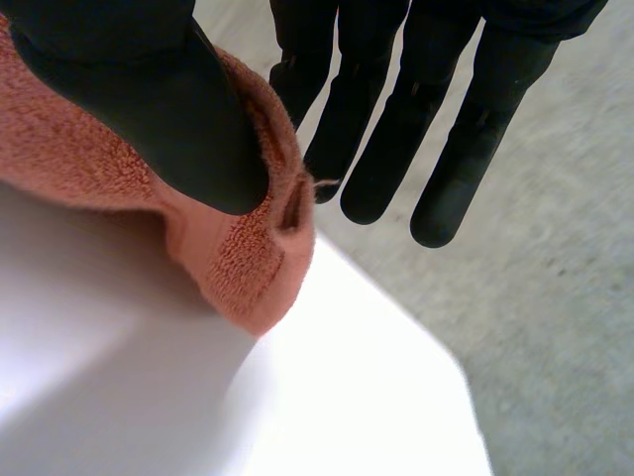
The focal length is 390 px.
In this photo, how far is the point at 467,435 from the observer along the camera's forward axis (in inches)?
17.35

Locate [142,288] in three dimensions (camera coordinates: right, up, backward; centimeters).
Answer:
(-12.0, -3.7, -27.2)

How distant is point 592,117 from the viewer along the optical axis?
52.3cm

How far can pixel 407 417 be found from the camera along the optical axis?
38.0 cm

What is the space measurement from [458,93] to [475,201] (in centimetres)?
15.9

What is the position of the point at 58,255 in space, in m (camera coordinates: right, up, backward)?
(-0.161, -0.013, -0.244)

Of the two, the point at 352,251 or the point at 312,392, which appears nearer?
the point at 312,392

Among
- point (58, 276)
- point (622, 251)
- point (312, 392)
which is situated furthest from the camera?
point (622, 251)

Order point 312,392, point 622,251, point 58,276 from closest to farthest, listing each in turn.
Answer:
1. point 58,276
2. point 312,392
3. point 622,251

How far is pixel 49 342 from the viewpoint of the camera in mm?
200

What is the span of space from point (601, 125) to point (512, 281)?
0.805 feet

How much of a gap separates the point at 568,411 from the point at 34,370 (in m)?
0.725

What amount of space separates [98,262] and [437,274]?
495mm

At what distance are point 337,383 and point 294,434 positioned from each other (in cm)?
8.7

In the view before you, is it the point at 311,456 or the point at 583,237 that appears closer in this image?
the point at 311,456

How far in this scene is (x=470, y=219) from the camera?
589 mm

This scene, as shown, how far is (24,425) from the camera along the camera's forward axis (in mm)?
167

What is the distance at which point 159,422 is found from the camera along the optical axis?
208 mm

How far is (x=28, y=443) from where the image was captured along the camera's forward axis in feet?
0.535

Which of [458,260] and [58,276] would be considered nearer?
[58,276]

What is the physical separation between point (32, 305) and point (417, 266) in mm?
523

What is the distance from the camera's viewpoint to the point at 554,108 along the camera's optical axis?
53.1 cm

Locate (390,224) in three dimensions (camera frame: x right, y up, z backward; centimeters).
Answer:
(12.2, 1.6, -61.9)
